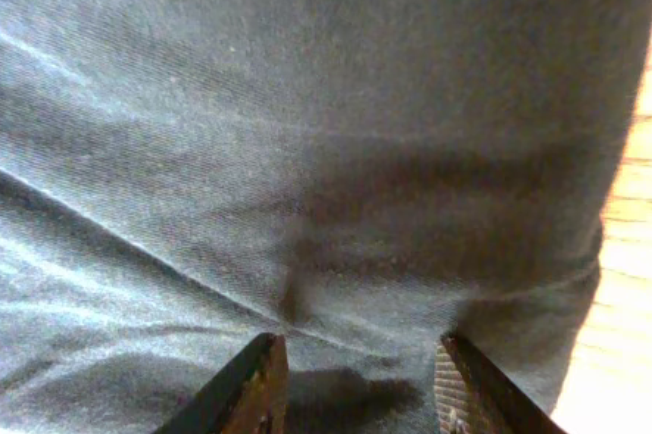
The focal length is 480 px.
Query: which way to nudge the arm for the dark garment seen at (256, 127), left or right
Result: Left
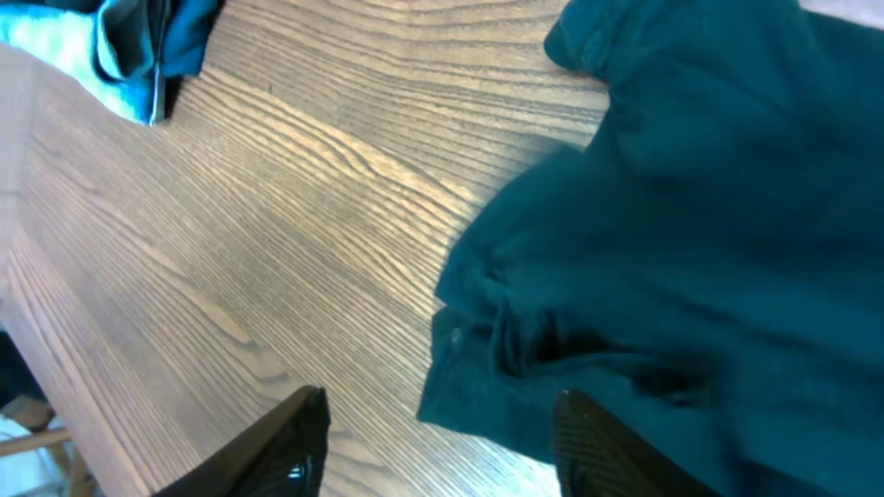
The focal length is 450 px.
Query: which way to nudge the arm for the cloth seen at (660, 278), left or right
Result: Right
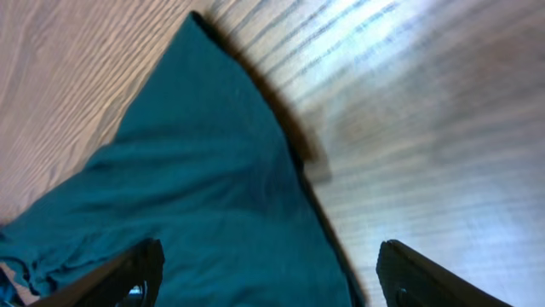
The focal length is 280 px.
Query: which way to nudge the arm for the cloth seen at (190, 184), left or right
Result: Left
